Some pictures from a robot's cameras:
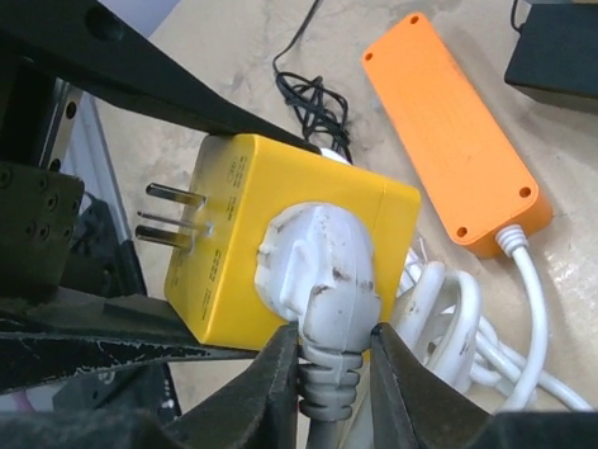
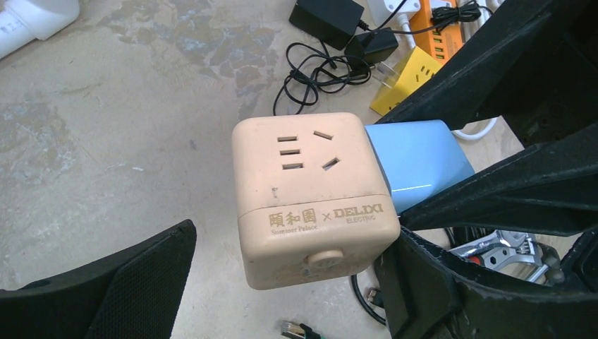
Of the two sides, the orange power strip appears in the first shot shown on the right.
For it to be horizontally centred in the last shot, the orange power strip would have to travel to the left.
